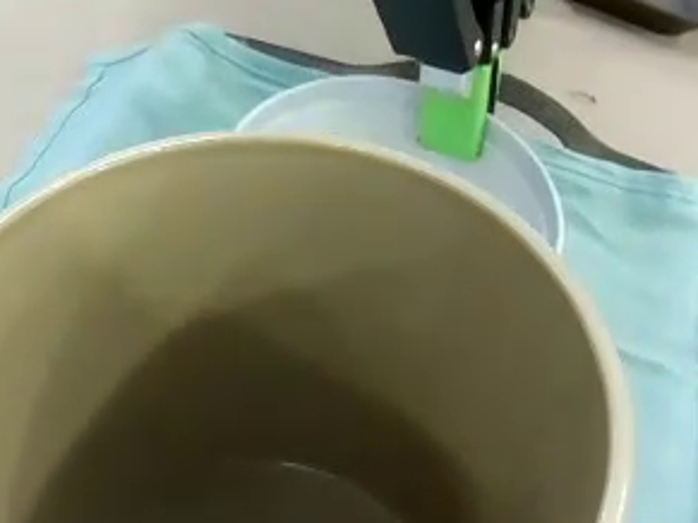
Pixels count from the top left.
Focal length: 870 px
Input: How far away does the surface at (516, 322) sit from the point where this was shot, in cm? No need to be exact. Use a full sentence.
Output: In camera coordinates, the surface at (516, 322) has a depth of 12 centimeters.
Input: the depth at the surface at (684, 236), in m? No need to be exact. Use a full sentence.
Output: The depth of the surface at (684, 236) is 0.36 meters.
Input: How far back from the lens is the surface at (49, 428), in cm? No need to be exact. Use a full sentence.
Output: The camera sees the surface at (49, 428) at a depth of 13 centimeters.
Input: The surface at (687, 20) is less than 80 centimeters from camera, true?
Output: yes
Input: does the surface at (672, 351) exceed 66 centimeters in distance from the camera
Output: no
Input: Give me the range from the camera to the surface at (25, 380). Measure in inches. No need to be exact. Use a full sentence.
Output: From the lens, the surface at (25, 380) is about 5 inches away.
